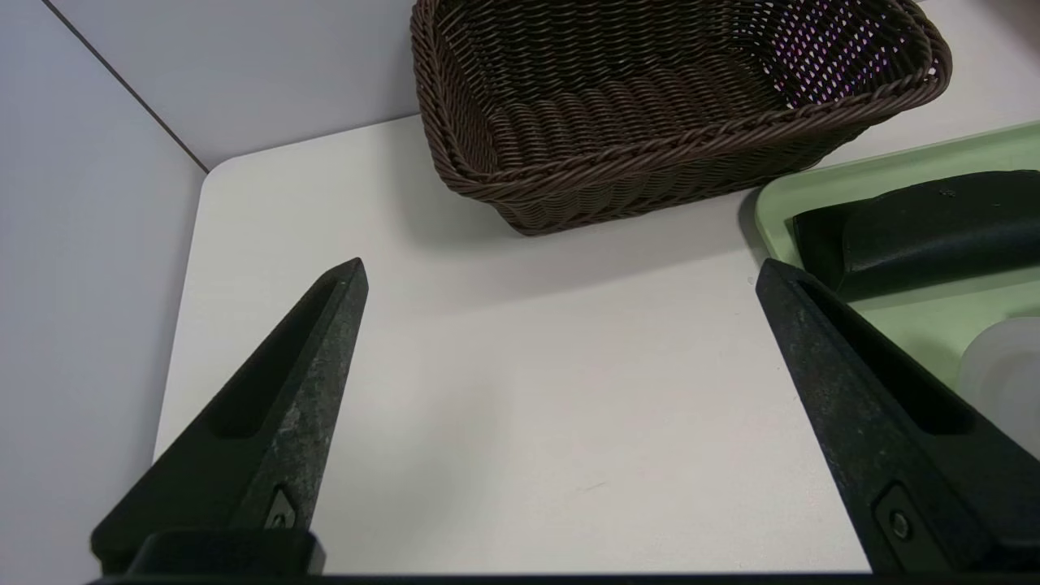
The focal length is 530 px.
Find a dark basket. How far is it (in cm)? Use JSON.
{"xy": [666, 97], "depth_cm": 42.3}
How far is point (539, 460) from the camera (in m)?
0.309
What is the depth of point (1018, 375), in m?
0.241
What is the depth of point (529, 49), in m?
0.414
